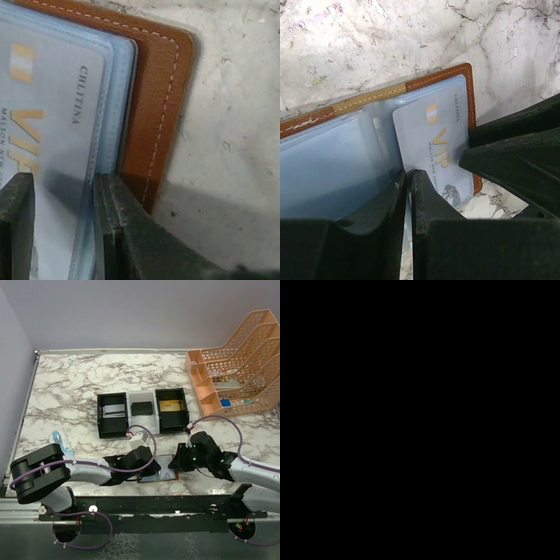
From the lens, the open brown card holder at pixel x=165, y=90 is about 0.135 meters away.
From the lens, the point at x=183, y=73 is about 0.131 meters away.
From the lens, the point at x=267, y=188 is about 0.134 meters away.
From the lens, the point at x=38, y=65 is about 0.144 meters away.
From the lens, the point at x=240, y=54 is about 0.127 meters away.
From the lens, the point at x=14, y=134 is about 0.156 meters away.
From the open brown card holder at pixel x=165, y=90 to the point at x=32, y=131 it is 0.046 meters.
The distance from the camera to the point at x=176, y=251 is 0.089 meters.
